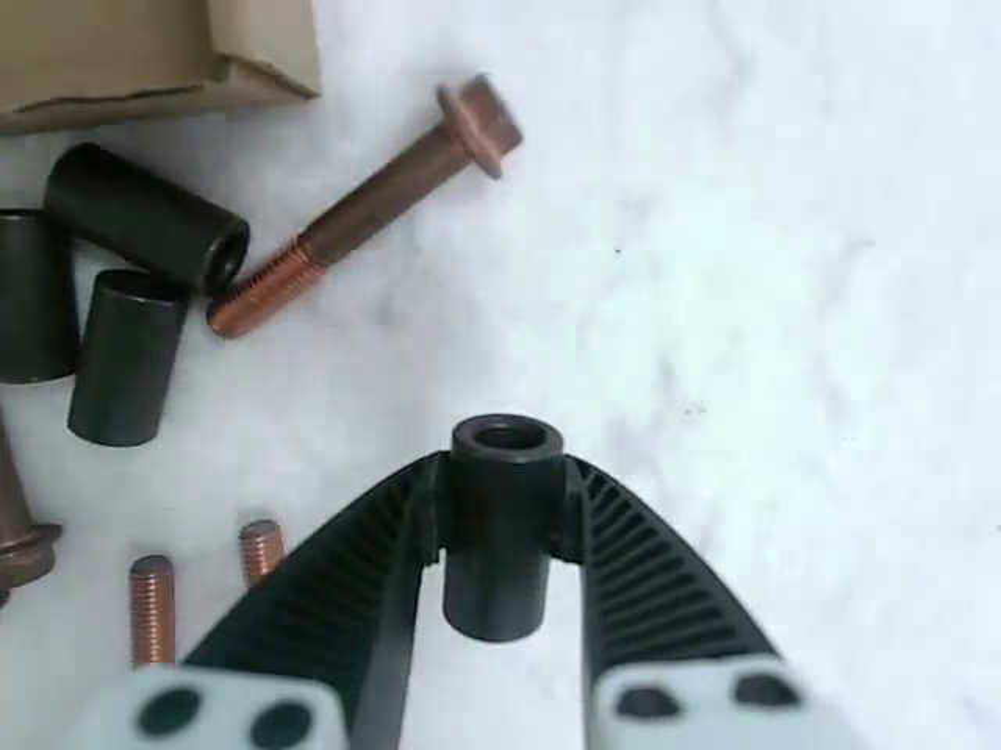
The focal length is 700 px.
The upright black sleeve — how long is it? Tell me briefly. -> 4.1 centimetres.
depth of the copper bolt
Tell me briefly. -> About 13.6 centimetres from the camera.
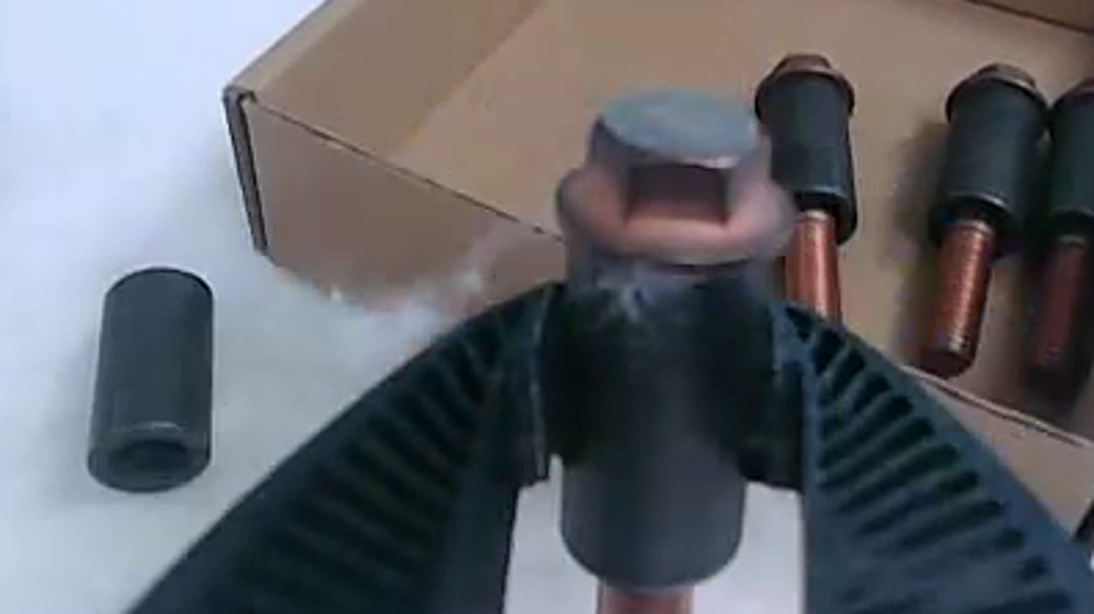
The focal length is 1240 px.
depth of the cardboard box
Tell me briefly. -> About 25.6 centimetres from the camera.
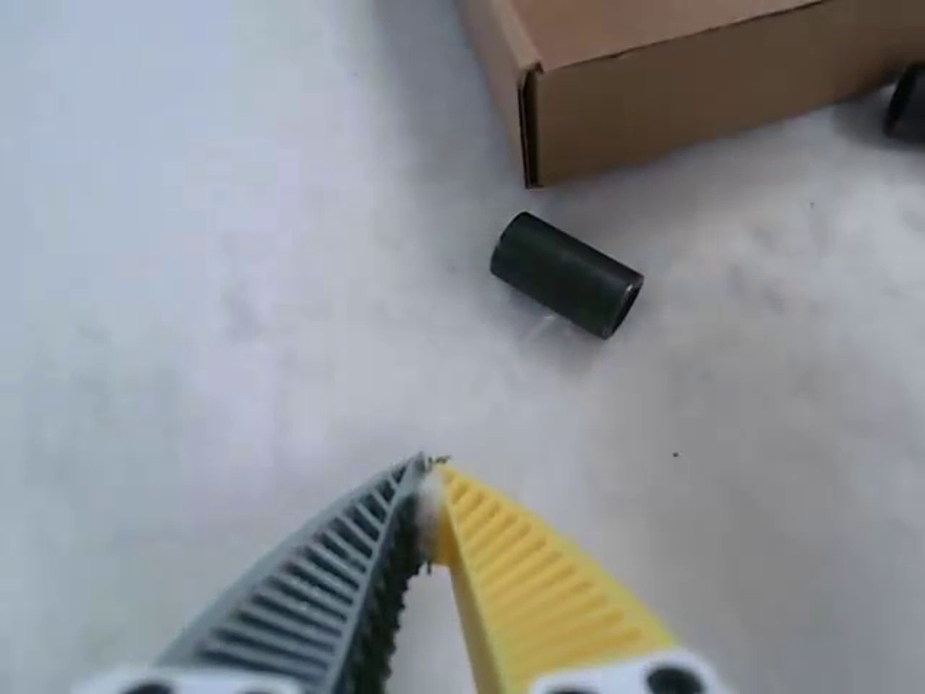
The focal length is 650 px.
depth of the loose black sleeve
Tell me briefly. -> About 16.4 centimetres from the camera.
